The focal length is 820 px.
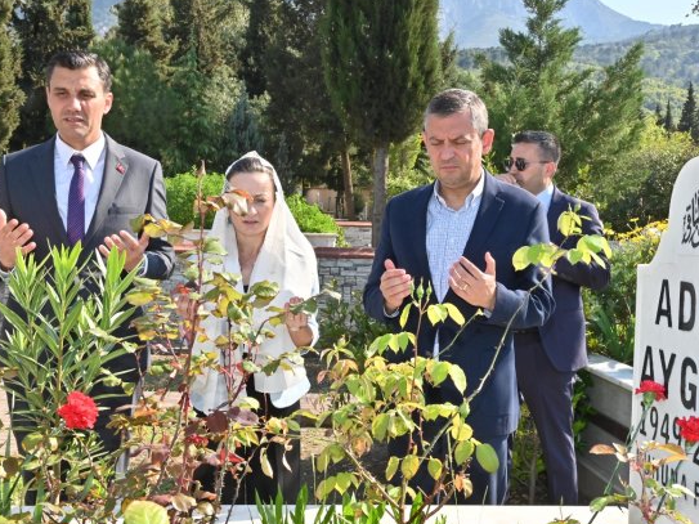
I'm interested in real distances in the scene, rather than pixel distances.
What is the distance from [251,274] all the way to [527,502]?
2.06 metres

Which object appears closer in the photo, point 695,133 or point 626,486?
point 626,486

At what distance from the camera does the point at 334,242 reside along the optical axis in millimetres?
14403

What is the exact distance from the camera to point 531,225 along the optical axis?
280 centimetres

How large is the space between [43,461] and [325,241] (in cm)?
1234

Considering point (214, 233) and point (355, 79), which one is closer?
point (214, 233)

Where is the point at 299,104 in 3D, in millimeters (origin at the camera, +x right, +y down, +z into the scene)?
(-1622, -5078, 26819)

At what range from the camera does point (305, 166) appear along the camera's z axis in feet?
98.1

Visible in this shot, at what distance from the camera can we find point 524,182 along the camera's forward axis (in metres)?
4.11

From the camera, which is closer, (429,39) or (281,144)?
(429,39)

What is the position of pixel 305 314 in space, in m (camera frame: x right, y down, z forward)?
(-0.13, 0.15, 2.38)

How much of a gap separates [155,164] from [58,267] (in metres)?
1.58

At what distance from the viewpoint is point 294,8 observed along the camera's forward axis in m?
28.3

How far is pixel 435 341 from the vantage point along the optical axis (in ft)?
8.87

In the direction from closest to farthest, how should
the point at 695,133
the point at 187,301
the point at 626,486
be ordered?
the point at 626,486 → the point at 187,301 → the point at 695,133

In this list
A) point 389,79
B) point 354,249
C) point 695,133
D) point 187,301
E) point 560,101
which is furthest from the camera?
point 695,133

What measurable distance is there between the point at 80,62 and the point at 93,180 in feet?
1.37

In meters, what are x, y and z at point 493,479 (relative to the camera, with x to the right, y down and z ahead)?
(0.46, 0.69, 2.59)

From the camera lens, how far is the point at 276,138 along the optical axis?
28.6 meters

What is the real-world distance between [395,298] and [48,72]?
1.58m

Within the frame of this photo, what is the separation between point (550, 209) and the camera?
4004 millimetres

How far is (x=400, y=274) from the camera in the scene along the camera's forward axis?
91.4 inches

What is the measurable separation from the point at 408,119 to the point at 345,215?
11.6m
